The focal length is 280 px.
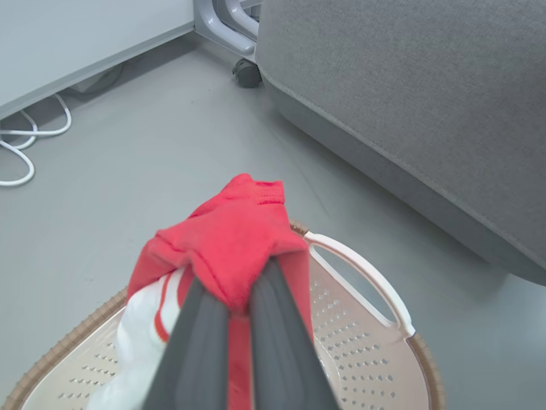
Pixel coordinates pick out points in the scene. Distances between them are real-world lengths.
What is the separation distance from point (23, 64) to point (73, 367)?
447 mm

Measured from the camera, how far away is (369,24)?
0.968 ft

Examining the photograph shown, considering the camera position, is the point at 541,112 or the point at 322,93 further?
the point at 322,93

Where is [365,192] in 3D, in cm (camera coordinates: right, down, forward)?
(15.9, -2.3, 49.6)

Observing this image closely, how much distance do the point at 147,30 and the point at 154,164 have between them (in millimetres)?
278

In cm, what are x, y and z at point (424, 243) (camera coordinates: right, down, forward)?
(23.3, 5.9, 45.2)

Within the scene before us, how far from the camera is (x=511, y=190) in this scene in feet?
0.99

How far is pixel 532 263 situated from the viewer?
341 millimetres

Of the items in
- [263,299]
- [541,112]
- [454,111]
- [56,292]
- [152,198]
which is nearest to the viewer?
[263,299]

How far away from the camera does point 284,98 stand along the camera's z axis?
1.474 feet

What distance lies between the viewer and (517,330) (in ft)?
1.30

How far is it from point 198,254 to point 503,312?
0.50 metres

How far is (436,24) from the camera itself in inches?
10.27

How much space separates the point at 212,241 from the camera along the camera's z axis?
7.7cm

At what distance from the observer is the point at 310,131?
477 mm

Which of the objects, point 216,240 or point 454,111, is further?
point 454,111

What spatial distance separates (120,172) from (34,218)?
14.4 centimetres
